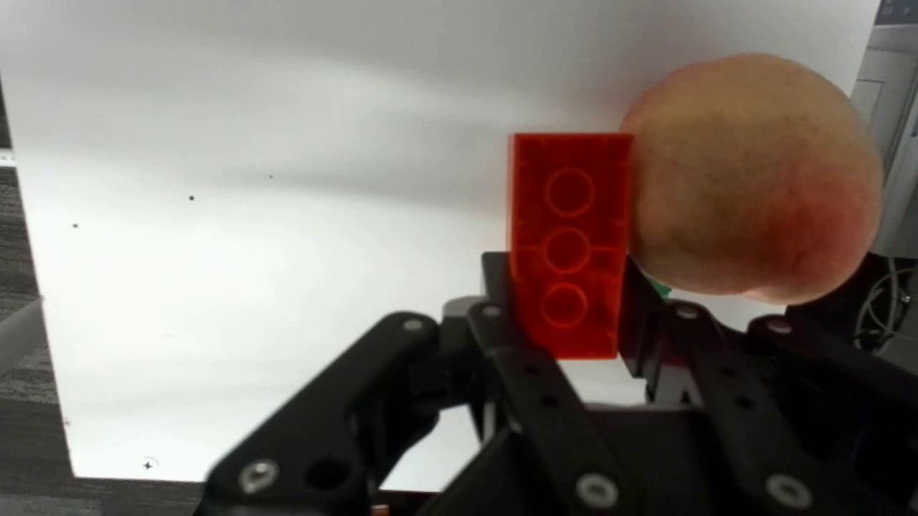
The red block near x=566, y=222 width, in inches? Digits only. 1.3
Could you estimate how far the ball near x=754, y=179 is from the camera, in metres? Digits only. 0.131
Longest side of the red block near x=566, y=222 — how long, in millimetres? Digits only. 62
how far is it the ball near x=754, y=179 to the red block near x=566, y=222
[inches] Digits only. 1.8
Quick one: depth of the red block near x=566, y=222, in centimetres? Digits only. 14.3
